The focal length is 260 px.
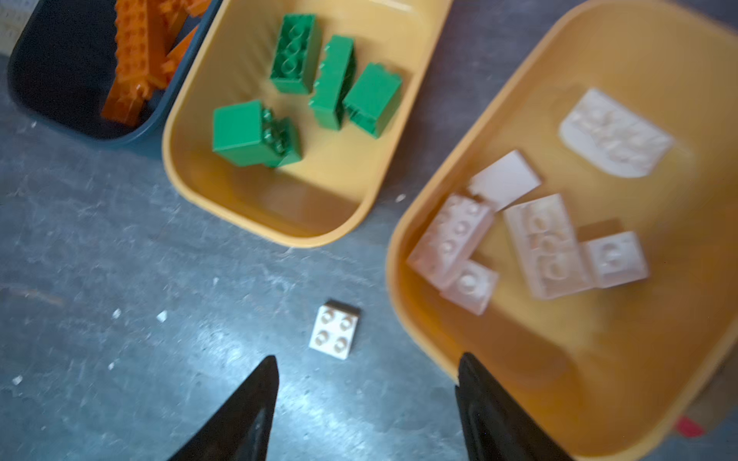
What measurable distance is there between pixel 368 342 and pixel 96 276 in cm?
27.3

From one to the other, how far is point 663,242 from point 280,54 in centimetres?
34.3

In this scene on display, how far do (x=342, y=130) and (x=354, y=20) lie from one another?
0.350 ft

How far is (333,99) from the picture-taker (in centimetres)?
21.1

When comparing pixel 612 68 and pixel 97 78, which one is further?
pixel 97 78

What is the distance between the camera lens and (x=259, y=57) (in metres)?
0.240

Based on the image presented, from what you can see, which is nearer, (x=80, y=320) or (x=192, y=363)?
(x=192, y=363)

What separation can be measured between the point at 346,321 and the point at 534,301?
149 mm

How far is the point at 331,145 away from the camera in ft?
0.787

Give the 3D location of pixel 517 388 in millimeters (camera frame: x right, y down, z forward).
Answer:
(109, 109, 184)

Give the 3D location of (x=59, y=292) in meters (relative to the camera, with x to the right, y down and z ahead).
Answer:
(-0.303, 0.062, 0.256)

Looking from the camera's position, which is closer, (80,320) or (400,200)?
(400,200)

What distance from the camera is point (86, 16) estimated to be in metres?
0.250

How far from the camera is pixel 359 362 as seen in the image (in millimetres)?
212

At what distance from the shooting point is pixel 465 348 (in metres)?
0.191

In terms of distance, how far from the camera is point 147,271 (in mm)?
247

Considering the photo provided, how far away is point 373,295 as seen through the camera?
21.9cm

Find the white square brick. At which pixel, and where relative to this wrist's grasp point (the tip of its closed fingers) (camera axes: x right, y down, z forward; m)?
[335,333], offset (-0.024, 0.030, 0.113)
